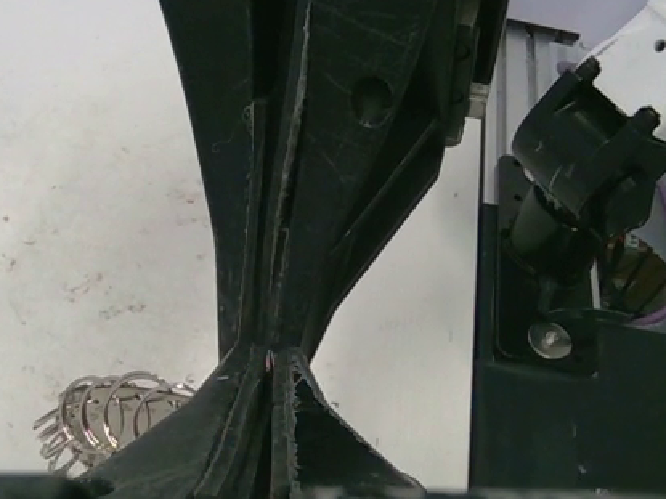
What's the camera depth reading for the spot at <230, 275>? Answer in a sentence. -> The scene depth at the spot at <230, 275> is 15.4 centimetres.
Can you tell me whether the spot at <413, 450> or the spot at <562, 289> is closer to the camera? Answer in a sentence. -> Comparing the spot at <413, 450> and the spot at <562, 289>, the smaller distance from the camera belongs to the spot at <413, 450>.
Work out how far the spot at <230, 275> is from the spot at <328, 222>. Answer in a sentence. -> The actual distance between the spot at <230, 275> and the spot at <328, 222> is close to 2.7 centimetres.
Report the depth value at the spot at <328, 222>. Answer in a sentence. -> As far as I can tell, the spot at <328, 222> is 14.2 centimetres from the camera.
The spot at <2, 71> is how far from the camera? Answer in a sentence. -> Seen from the camera, the spot at <2, 71> lies at a depth of 57.8 centimetres.
